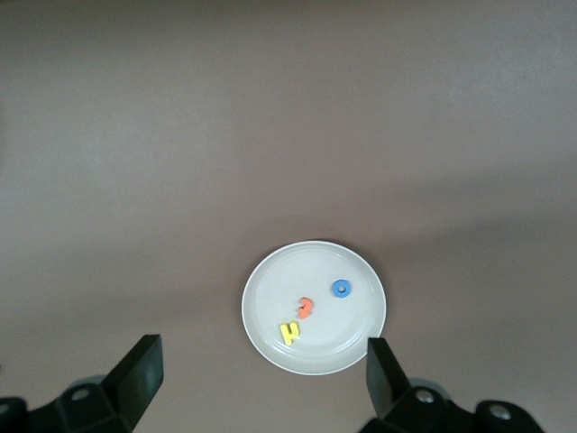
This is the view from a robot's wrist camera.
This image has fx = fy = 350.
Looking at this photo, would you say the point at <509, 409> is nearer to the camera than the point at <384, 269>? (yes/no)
Yes
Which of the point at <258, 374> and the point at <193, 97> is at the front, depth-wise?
The point at <193, 97>
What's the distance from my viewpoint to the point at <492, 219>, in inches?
About 18.4 inches
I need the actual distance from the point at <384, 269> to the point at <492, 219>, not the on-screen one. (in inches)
About 6.2 inches
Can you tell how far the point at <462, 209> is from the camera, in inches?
About 18.4 inches
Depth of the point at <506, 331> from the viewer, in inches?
About 19.4 inches
